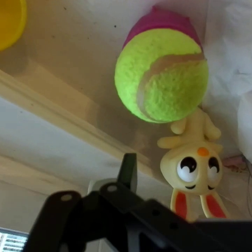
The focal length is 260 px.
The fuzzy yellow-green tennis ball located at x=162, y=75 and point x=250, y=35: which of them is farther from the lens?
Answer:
Farther: point x=250, y=35
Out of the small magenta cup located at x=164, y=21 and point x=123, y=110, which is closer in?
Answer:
Looks like the small magenta cup located at x=164, y=21.
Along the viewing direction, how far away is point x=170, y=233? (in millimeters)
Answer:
80 mm, roughly.
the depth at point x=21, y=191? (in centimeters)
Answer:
The depth is 25.6 cm.
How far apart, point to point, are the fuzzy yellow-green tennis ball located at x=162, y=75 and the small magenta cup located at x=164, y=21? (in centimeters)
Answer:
The distance is about 4.6 cm.
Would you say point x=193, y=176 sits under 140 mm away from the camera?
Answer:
Nope.
